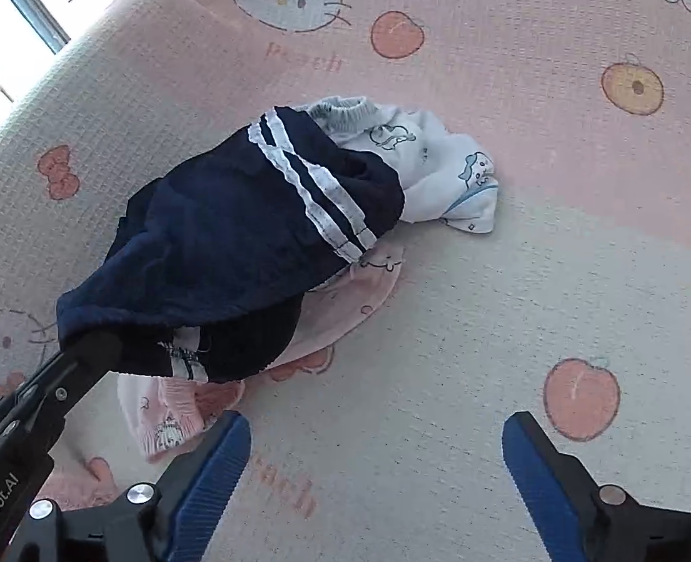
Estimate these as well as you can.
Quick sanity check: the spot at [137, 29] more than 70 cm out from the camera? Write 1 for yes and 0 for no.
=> 0
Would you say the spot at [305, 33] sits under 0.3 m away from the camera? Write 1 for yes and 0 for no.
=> 0
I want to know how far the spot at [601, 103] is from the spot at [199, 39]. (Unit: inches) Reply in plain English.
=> A straight line from the spot at [601, 103] to the spot at [199, 39] would be 17.3 in long.
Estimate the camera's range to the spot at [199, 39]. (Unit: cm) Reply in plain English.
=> The distance between the lens and the spot at [199, 39] is 36.2 cm.
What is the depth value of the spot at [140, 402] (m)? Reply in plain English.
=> The spot at [140, 402] sits 0.247 m from the camera.
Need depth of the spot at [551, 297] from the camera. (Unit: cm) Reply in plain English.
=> In this image, the depth of the spot at [551, 297] is roughly 23.7 cm.
